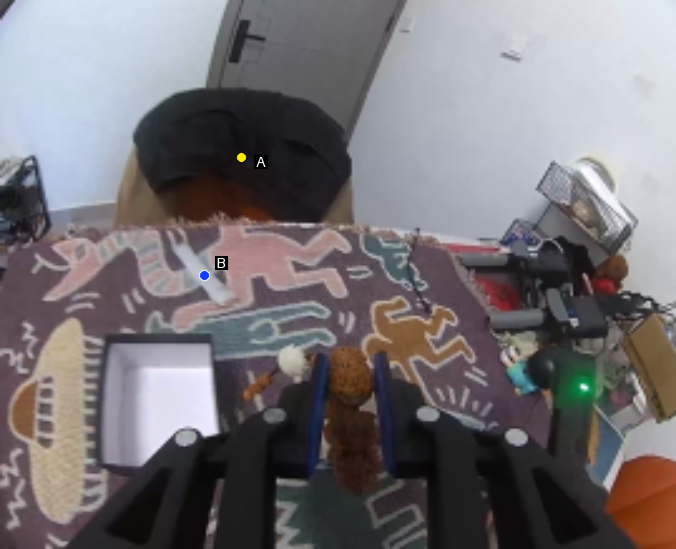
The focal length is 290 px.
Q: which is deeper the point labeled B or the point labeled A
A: the point labeled A
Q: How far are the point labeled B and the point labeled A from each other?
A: roughly 303 millimeters
